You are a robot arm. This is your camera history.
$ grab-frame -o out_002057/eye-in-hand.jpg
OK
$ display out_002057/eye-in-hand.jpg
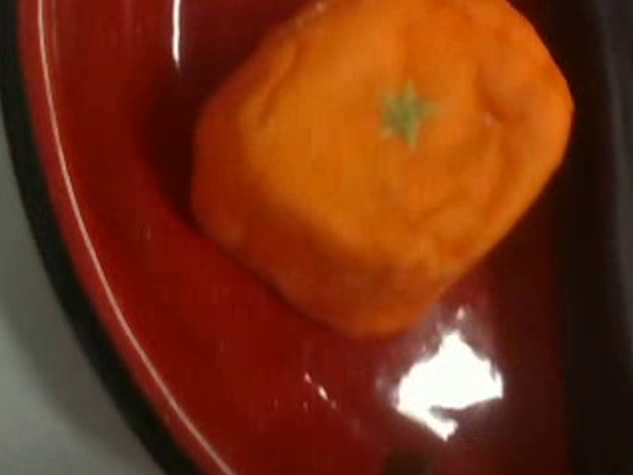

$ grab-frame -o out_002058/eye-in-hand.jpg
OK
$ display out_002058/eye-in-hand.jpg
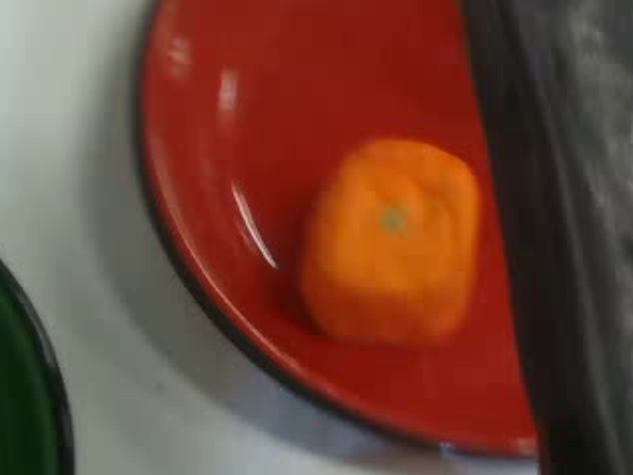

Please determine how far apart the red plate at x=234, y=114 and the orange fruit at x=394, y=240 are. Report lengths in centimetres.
8.6 centimeters
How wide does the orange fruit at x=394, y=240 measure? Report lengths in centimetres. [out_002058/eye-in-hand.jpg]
5.3 centimeters
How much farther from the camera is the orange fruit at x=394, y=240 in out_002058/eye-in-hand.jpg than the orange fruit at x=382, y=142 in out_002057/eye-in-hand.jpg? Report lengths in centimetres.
17.2 centimeters
